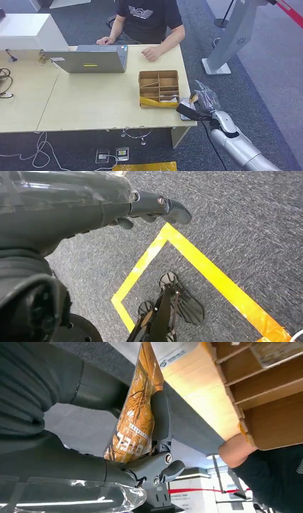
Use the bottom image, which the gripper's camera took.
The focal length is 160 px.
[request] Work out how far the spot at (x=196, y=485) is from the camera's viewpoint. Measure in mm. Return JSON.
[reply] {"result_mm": 5104}
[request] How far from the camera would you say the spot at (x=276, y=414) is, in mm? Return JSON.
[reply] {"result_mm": 198}
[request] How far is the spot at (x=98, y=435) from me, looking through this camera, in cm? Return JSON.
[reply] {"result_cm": 237.5}
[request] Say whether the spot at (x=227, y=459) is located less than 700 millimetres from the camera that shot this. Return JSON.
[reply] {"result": true}
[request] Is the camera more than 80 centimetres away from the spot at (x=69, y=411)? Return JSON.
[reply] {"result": true}
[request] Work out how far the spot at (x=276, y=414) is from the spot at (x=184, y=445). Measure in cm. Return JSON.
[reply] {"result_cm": 294.6}
